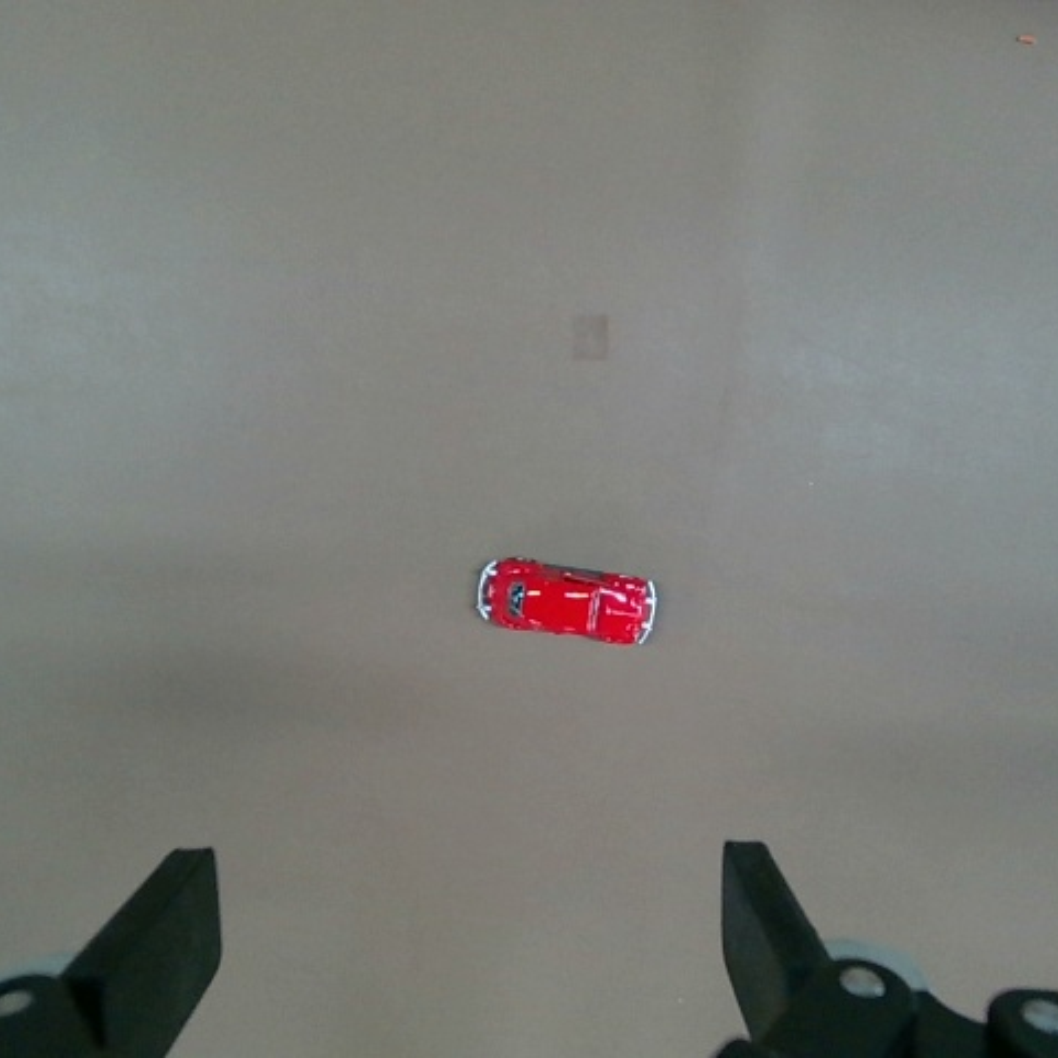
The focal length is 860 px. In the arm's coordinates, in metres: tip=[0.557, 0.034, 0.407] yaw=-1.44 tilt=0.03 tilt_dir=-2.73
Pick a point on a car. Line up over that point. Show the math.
Car: pixel (525, 596)
Where the gripper would land: (509, 561)
Offset right in the picture ≈ 0.010 m
Offset up in the picture ≈ -0.021 m
Picture right, in the arm's axes = (cos(yaw), sin(yaw)) = (cos(-1.44), sin(-1.44)) = (0.130, -0.991)
Picture up, in the arm's axes = (-sin(yaw), cos(yaw)) = (0.991, 0.130)
Move = offset right × picture right + offset up × picture up = 0.010 × (0.130, -0.991) + (-0.021) × (0.991, 0.130) = (-0.020, -0.013) m
New position = tip + move = (0.557, 0.034) + (-0.020, -0.013) = (0.537, 0.021) m
Length of the move = √((-0.020)² + (-0.013)²) = 0.024 m
Already lined up (within 0.02 m)? 0.024 ≥ 0.02, so no
